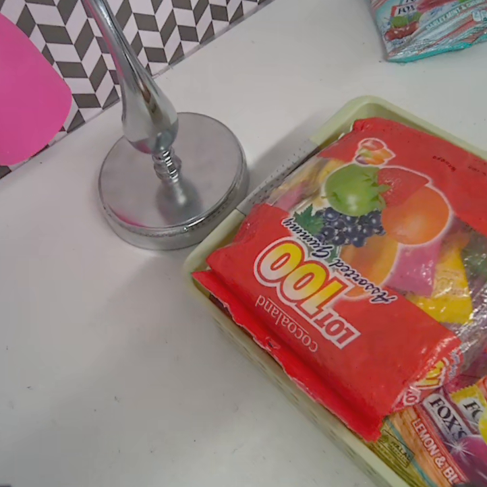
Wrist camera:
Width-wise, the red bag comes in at 6.8 inches.
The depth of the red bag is 10.0 inches.
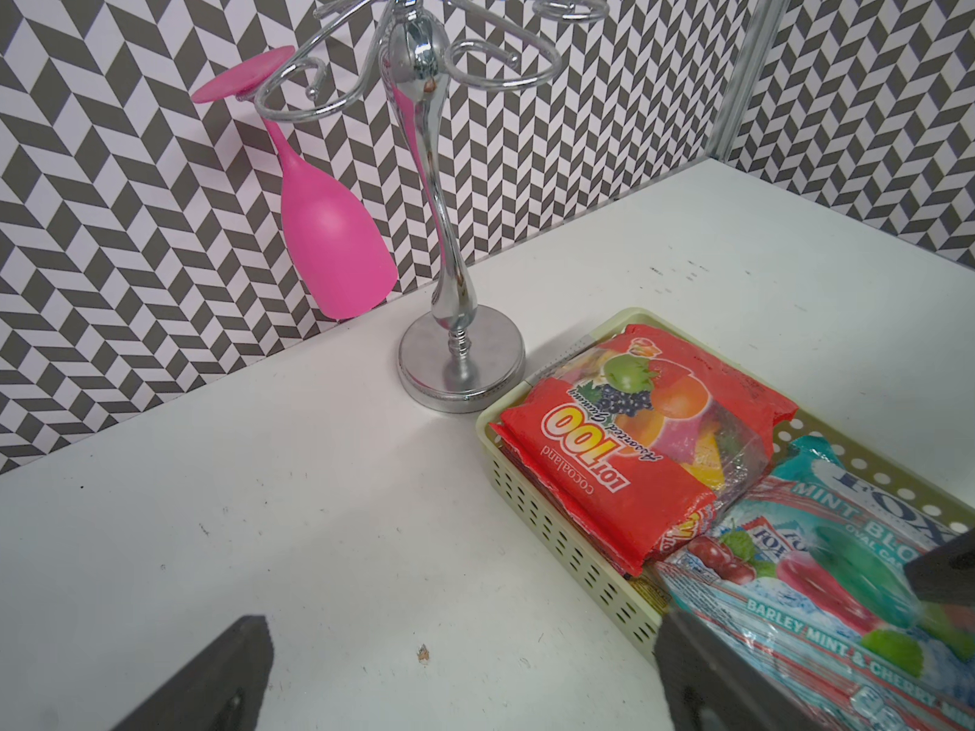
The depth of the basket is 10.2 inches.
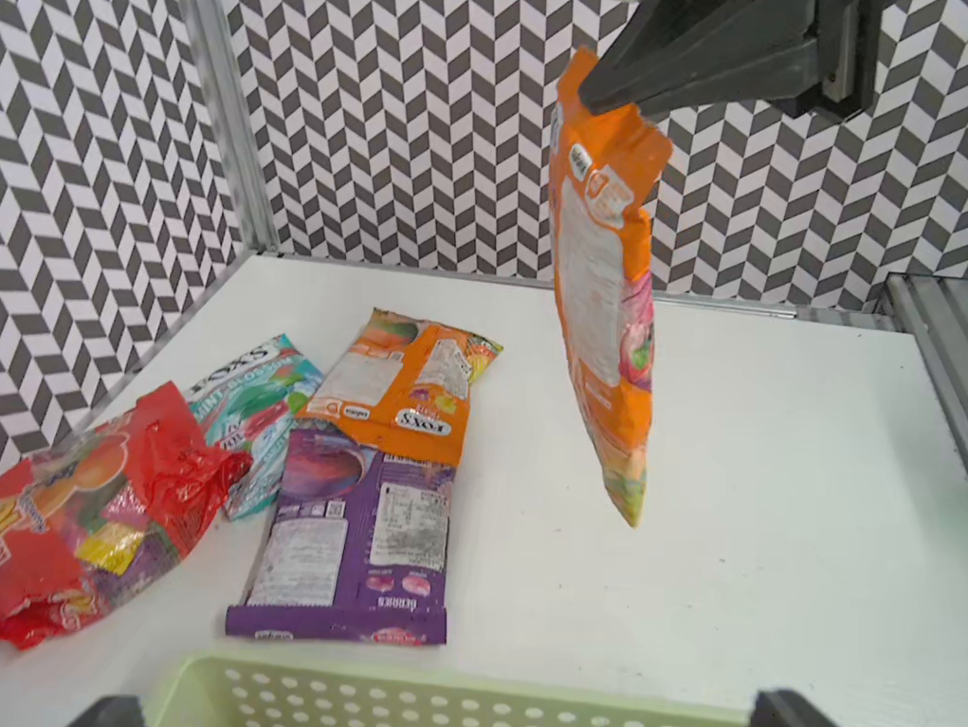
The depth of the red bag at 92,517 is 15.8 inches.
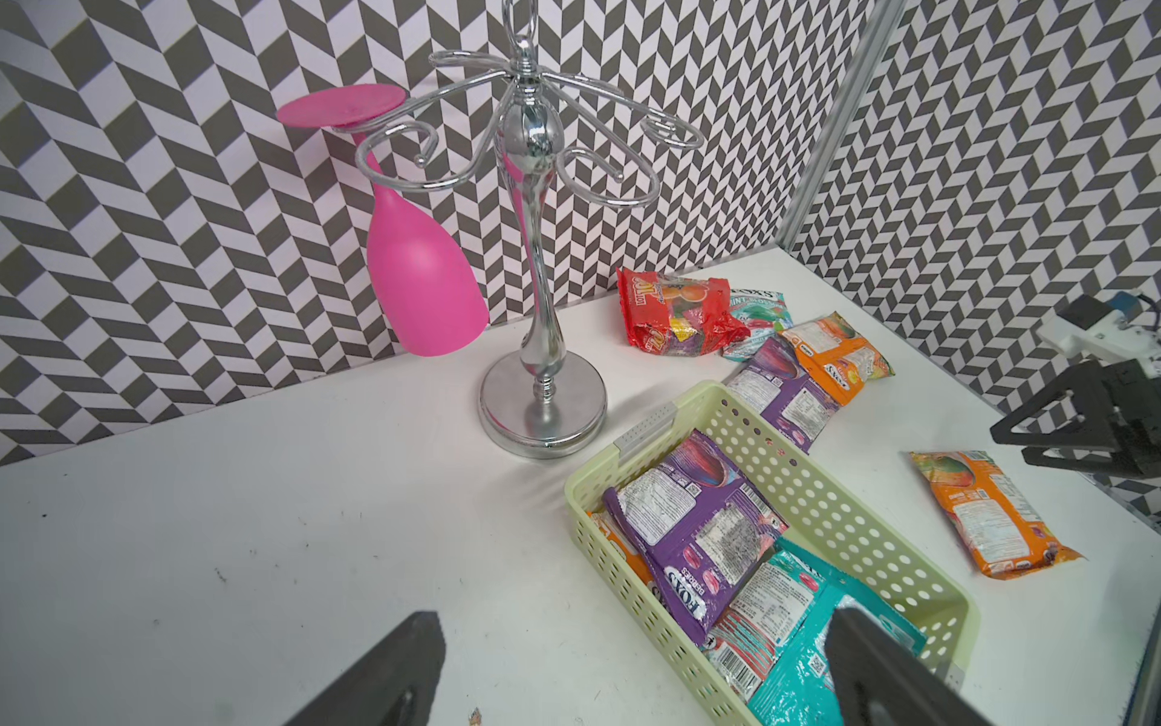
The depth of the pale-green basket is 15.1 inches.
